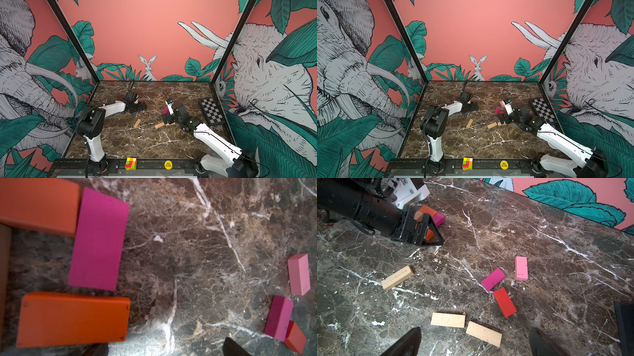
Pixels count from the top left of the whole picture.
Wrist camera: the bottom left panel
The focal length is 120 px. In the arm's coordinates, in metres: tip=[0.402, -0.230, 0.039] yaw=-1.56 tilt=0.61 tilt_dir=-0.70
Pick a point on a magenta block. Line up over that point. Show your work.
Magenta block: at (98, 240)
Going straight down, the gripper lands at: (155, 332)
Gap right in the image ≈ -0.045 m
Gap up in the image ≈ 0.073 m
Image right, in the arm's axes = (cos(yaw), sin(yaw)) = (cos(-1.56), sin(-1.56)) = (0.011, -1.000)
Image up, in the arm's axes = (-sin(yaw), cos(yaw)) = (1.000, 0.011)
Move = gap right × image right + gap up × image up = -0.045 × (0.011, -1.000) + 0.073 × (1.000, 0.011) = (0.073, 0.046) m
Goal = tip + move = (0.402, -0.230) + (0.073, 0.046) = (0.475, -0.184) m
Distance to move = √(0.073² + 0.046²) = 0.086 m
Lined up already (within 0.02 m)? 0.086 ≥ 0.02, so no
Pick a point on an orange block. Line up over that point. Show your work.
Orange block: at (73, 319)
Going straight down, the gripper lands at: (155, 332)
Gap right in the image ≈ -0.061 m
Gap up in the image ≈ 0.026 m
Image right, in the arm's axes = (cos(yaw), sin(yaw)) = (cos(-1.56), sin(-1.56)) = (0.011, -1.000)
Image up, in the arm's axes = (-sin(yaw), cos(yaw)) = (1.000, 0.011)
Move = gap right × image right + gap up × image up = -0.061 × (0.011, -1.000) + 0.026 × (1.000, 0.011) = (0.025, 0.061) m
Goal = tip + move = (0.402, -0.230) + (0.025, 0.061) = (0.427, -0.169) m
Distance to move = √(0.025² + 0.061²) = 0.066 m
Lined up already (within 0.02 m)? 0.066 ≥ 0.02, so no
